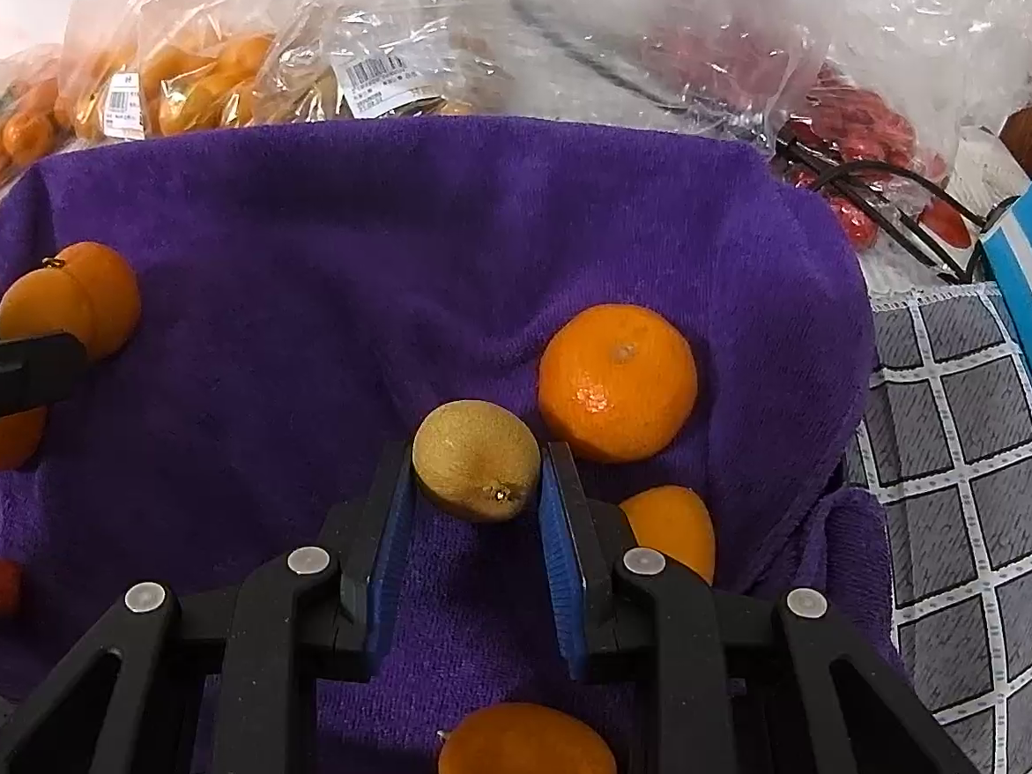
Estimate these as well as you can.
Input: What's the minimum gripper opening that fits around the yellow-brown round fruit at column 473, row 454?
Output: 0.027 m
